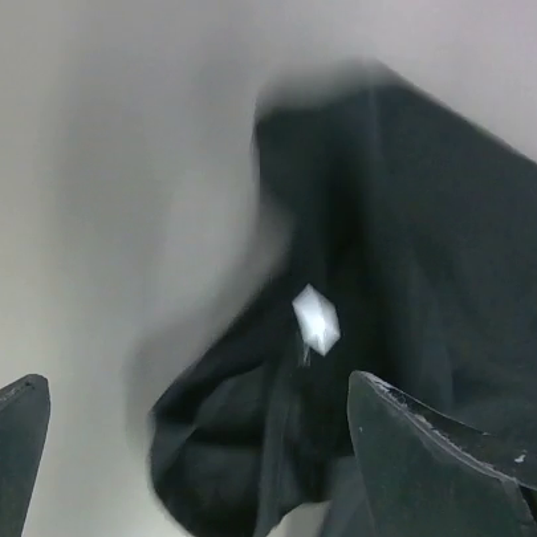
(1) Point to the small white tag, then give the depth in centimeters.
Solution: (316,320), 27.5 centimetres
